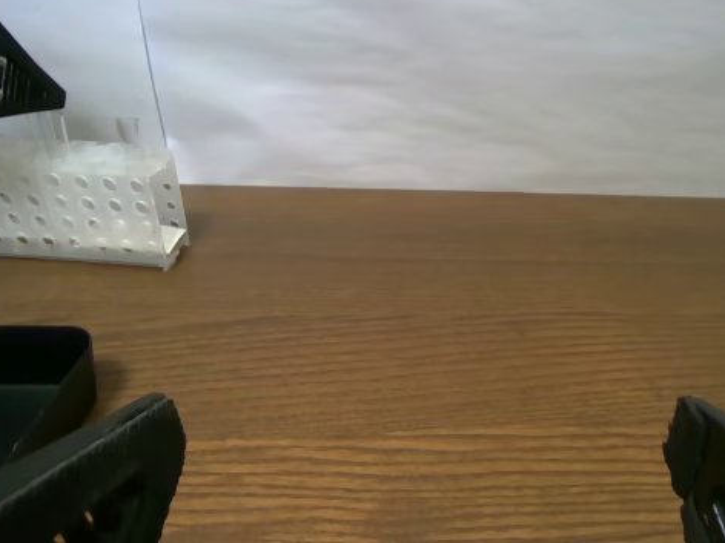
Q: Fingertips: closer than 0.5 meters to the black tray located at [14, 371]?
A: Yes
